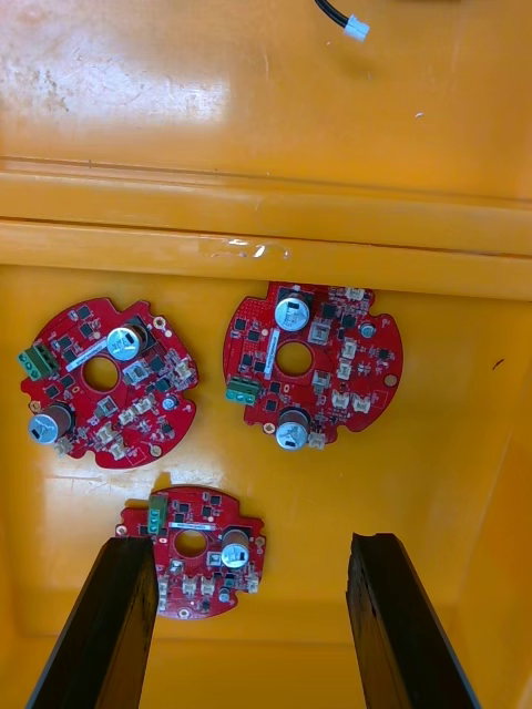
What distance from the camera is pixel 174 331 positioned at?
218 mm

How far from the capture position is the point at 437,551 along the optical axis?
0.279 m

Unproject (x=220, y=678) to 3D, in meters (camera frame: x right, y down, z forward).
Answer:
(-0.024, 0.224, 0.288)

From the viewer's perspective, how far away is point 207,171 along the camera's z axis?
0.659 ft

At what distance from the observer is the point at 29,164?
0.197 meters

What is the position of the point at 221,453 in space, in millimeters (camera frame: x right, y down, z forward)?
(-20, 63, 251)

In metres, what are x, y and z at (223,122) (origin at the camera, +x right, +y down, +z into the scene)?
(-0.014, -0.099, 0.194)

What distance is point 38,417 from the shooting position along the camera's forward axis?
0.215 metres

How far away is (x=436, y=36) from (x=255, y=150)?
0.090m

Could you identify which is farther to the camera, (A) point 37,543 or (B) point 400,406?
(A) point 37,543

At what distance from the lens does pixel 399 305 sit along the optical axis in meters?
0.222

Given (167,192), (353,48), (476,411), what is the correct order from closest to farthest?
(167,192)
(353,48)
(476,411)

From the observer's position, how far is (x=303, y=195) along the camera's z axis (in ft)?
0.473

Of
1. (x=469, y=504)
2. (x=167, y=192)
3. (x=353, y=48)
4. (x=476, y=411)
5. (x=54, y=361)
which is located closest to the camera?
(x=167, y=192)

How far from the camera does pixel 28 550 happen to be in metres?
0.275

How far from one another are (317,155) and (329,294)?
0.210 ft

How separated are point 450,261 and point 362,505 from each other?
17.1 cm

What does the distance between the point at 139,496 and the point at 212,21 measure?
24.7cm

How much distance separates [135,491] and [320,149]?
213mm

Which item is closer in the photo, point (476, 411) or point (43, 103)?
point (43, 103)

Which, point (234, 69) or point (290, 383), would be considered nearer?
point (234, 69)

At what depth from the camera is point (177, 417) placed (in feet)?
0.751
